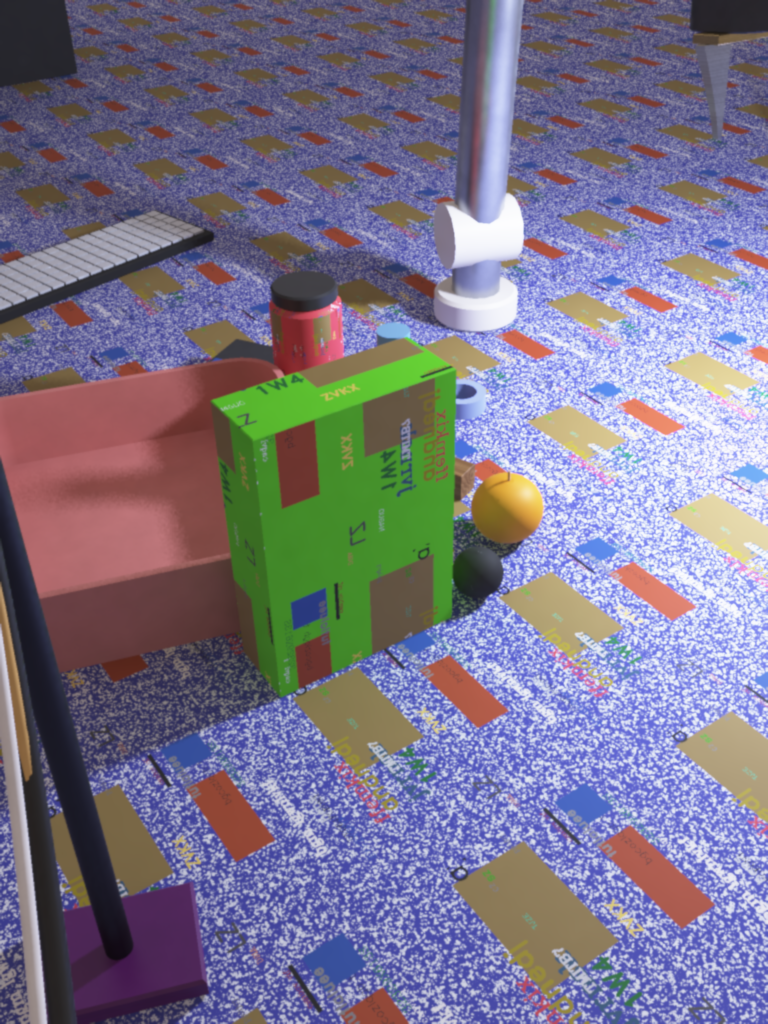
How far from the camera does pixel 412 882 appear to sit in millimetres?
692

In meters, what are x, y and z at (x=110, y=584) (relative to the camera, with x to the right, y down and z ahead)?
(-0.203, 0.054, 0.818)

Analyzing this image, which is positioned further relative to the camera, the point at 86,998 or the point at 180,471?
the point at 180,471

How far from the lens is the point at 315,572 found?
77.7 centimetres

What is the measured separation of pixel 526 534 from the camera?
0.946 metres

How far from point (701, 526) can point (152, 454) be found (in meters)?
0.529

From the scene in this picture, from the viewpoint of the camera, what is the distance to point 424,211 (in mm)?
1604

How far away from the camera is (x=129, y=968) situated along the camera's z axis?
0.633 meters

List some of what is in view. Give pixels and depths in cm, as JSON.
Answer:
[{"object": "keyboard", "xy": [93, 261], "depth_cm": 144.1}]

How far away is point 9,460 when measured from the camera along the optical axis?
42.32 inches

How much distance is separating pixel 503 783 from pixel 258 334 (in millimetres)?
714

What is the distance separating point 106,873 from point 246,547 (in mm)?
250

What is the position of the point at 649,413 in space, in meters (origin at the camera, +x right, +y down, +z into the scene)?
(0.275, -0.102, 1.138)

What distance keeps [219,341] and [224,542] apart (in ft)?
1.286

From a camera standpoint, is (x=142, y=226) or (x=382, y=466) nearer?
(x=382, y=466)

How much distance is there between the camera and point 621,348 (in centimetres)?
125.3

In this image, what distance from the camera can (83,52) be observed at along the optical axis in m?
2.394

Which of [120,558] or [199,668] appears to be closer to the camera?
[199,668]
